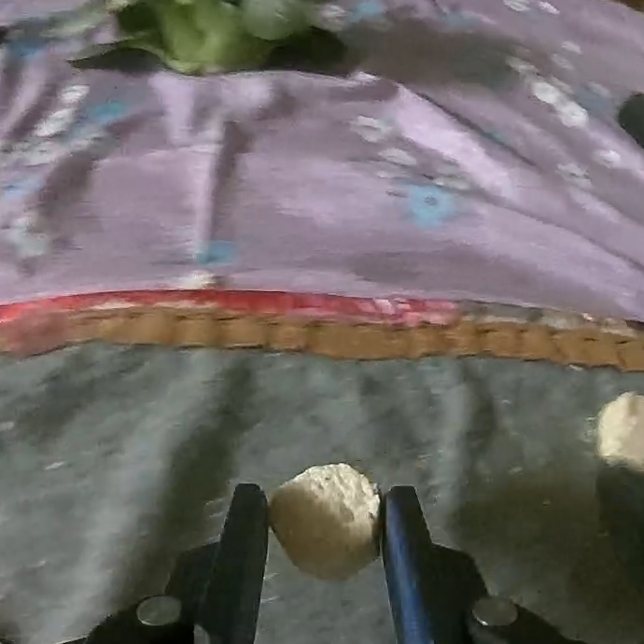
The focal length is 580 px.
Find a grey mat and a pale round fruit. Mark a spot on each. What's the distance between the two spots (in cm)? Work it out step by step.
Grey mat: at (105, 488), depth ≈ 15.8 cm
Pale round fruit: at (327, 532), depth ≈ 12.0 cm
Difference across the image ≈ 6.5 cm
Depth difference = 15.8 − 12.0 = 3.8 cm
Distance = √(difference across the image² + depth difference²) = √(6.5² + 3.8²) = 7.5 cm
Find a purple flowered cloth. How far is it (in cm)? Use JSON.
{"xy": [235, 199], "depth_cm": 23.7}
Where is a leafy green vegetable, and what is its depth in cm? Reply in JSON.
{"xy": [207, 3], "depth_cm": 26.1}
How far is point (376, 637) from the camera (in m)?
0.14
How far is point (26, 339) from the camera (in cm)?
18.3
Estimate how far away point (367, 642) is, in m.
0.14
